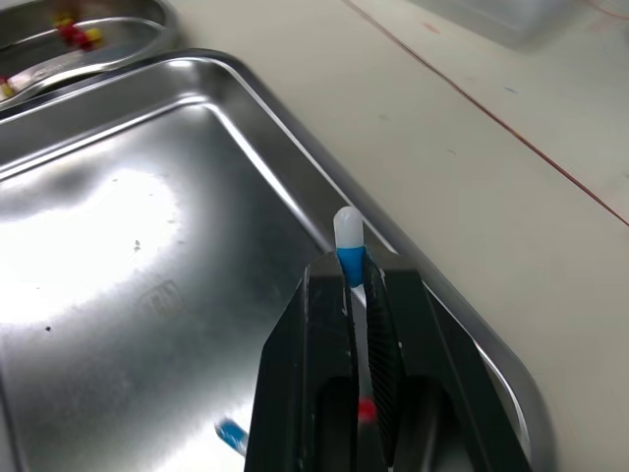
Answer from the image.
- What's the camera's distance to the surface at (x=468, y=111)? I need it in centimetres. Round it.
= 25
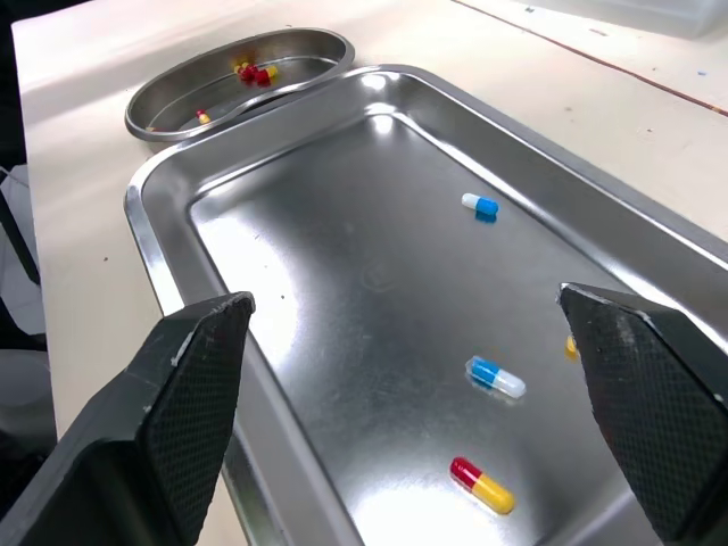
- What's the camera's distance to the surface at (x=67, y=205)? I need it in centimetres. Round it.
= 30
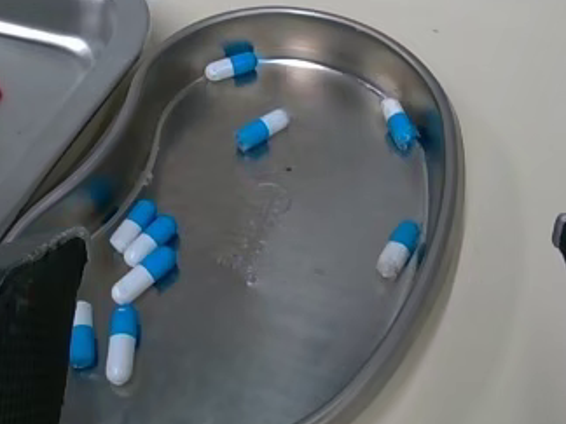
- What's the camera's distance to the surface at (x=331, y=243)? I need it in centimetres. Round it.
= 21
